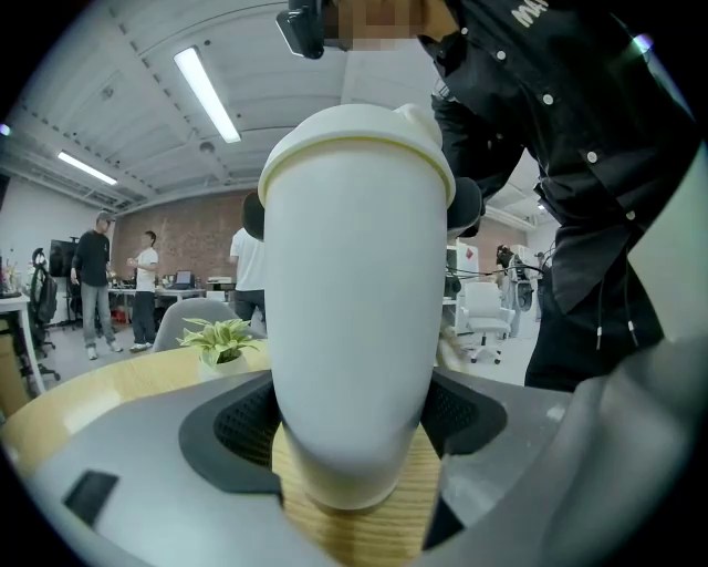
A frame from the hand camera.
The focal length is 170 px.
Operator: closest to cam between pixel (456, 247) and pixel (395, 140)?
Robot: Pixel (395, 140)
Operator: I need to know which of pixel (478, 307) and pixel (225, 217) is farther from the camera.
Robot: Pixel (225, 217)
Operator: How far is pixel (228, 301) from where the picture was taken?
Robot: 2.01 m
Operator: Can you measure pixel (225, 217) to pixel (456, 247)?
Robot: 4.06 m
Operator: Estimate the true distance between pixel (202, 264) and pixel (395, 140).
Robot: 3.53 m
